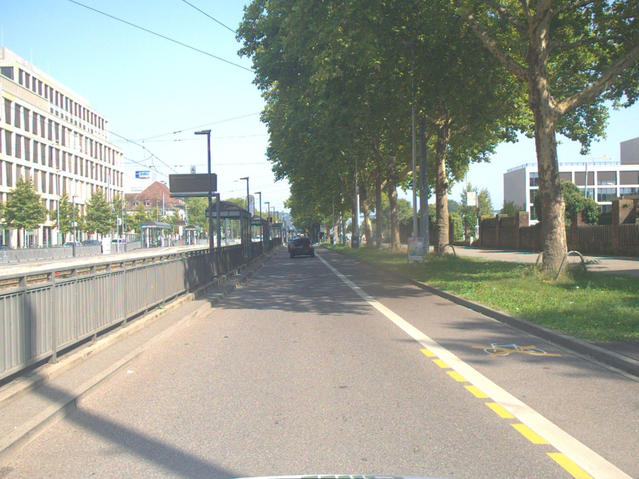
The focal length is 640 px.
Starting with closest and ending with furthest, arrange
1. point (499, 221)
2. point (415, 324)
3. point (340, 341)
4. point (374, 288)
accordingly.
point (340, 341)
point (415, 324)
point (374, 288)
point (499, 221)

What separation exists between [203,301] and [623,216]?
23.6 metres

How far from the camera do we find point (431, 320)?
11.9m

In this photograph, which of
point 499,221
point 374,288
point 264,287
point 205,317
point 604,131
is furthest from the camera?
point 499,221

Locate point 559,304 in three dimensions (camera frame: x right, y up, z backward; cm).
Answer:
(458, -118, -1232)

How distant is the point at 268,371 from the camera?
7.45 metres

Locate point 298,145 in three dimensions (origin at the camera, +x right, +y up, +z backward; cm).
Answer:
(-144, 608, -4369)

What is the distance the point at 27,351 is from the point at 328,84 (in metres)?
9.55

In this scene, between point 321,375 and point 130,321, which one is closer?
point 321,375

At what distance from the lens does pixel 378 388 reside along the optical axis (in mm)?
6699

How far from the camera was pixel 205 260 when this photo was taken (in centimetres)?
1794

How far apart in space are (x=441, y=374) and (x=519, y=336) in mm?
3189

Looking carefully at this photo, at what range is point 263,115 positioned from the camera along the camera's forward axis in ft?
147

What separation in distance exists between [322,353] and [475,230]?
52391 mm

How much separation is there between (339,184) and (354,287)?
5628cm

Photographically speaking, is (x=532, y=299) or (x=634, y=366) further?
(x=532, y=299)

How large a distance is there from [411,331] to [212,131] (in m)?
12.8

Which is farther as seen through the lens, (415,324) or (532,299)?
(532,299)

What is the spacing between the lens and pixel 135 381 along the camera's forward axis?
22.9ft

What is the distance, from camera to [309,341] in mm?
9617

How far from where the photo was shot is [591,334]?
9.24 meters

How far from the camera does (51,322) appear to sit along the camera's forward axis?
6709mm

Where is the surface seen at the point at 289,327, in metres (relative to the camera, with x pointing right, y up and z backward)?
(-0.52, -1.46, -11.21)
